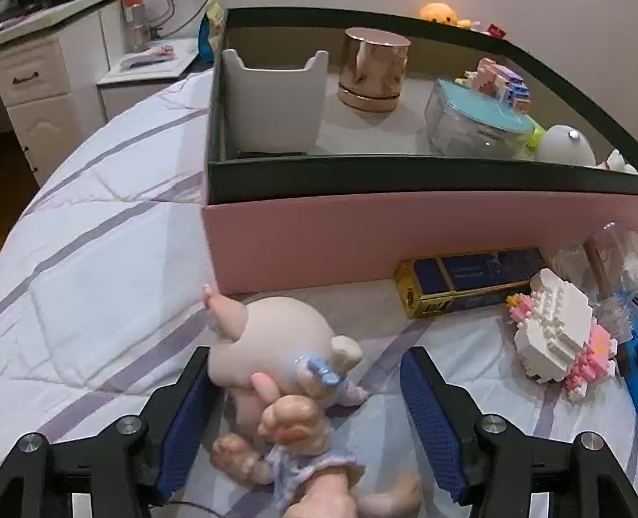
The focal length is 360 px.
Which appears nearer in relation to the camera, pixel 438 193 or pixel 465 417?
pixel 465 417

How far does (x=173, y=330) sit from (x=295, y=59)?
252 millimetres

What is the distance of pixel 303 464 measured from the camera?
0.257 feet

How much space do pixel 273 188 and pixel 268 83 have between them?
81 millimetres

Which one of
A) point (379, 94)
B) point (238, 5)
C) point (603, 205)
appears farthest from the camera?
point (238, 5)

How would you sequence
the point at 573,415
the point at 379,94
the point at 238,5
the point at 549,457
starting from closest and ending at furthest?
the point at 549,457 < the point at 573,415 < the point at 379,94 < the point at 238,5

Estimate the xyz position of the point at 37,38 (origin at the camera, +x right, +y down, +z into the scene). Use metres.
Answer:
(-0.759, -0.607, 0.609)

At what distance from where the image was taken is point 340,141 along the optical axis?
20.5 cm

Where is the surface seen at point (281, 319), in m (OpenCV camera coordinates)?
(-0.010, 0.016, 0.095)

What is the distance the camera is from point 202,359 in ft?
0.333

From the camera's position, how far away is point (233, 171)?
0.321 feet

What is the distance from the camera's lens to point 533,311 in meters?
0.123

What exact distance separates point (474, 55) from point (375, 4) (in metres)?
1.059

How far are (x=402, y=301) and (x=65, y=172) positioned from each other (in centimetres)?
20.4

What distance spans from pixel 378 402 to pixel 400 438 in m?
0.015

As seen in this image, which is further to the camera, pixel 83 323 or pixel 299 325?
pixel 83 323

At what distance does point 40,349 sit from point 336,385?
4.44 inches

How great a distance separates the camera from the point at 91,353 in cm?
10.8

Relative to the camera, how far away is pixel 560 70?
3.846 ft

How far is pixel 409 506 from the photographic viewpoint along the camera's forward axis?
0.085 m

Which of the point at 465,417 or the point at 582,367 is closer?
the point at 465,417

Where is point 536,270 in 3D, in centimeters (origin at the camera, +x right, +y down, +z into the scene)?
(10.0, 0.5, 14.4)

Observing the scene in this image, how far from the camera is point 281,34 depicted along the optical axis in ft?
0.845
